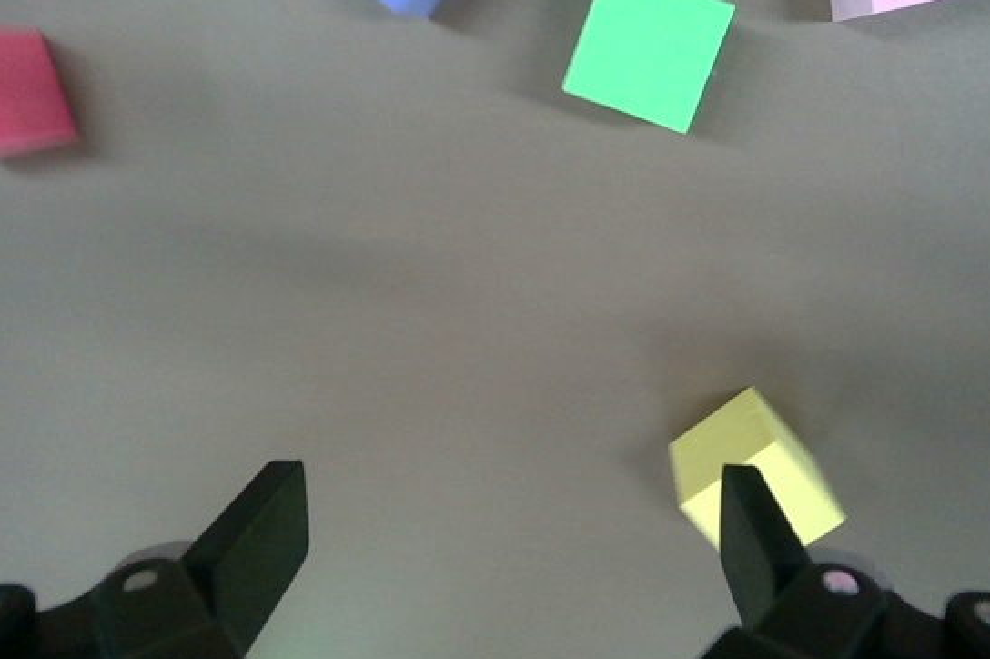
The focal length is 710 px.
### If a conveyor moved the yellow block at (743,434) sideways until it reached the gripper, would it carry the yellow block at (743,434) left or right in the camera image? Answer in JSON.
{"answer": "left"}

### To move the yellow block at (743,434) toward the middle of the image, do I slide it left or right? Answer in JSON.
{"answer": "left"}

